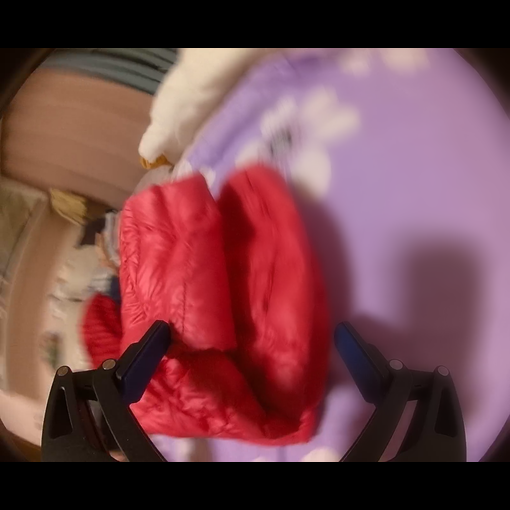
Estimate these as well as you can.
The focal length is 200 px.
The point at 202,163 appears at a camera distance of 384 mm.
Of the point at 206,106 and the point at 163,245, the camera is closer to the point at 163,245.
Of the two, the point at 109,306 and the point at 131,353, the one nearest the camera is the point at 131,353.
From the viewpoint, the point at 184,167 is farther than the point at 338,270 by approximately 260 mm.
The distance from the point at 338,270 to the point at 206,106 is 433 mm.
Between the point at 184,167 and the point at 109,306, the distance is 541 mm.
